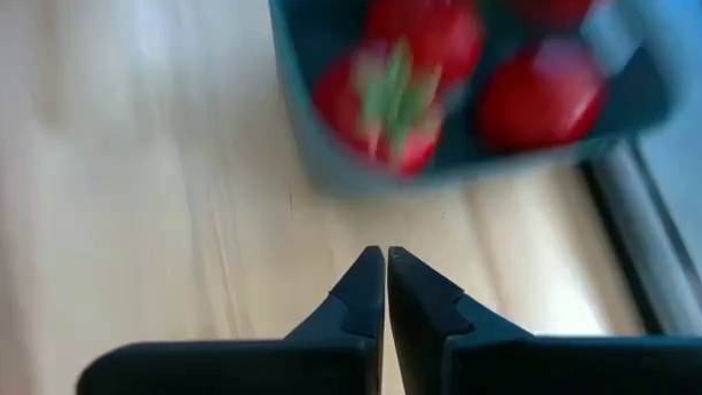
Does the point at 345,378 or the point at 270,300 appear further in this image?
the point at 270,300

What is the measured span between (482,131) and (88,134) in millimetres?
220

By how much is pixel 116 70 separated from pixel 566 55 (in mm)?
259

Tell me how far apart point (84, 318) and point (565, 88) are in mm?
272

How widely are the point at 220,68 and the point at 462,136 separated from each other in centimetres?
15.4

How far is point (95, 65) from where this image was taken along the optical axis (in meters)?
0.21

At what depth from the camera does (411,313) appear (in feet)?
0.25

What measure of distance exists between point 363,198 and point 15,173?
178 mm

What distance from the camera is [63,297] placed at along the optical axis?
6.77 inches

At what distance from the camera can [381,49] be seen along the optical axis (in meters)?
0.18

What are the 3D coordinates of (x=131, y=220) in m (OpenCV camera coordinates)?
(-0.112, 0.012, 0.189)

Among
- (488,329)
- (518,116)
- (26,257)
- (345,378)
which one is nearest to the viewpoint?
(345,378)

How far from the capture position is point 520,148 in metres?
0.21

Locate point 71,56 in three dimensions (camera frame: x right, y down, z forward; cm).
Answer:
(-15.6, -7.9, 20.8)

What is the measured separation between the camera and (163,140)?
206mm

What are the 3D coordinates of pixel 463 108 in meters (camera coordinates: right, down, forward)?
(0.071, -0.056, 0.233)

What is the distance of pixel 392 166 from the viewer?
0.17m

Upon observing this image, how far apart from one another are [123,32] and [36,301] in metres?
0.15

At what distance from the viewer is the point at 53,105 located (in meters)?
0.20

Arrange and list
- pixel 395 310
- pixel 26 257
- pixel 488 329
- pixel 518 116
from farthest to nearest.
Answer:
pixel 518 116, pixel 26 257, pixel 395 310, pixel 488 329

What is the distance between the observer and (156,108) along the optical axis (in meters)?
0.21

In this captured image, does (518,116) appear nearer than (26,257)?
No

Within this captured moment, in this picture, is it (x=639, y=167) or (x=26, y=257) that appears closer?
(x=26, y=257)
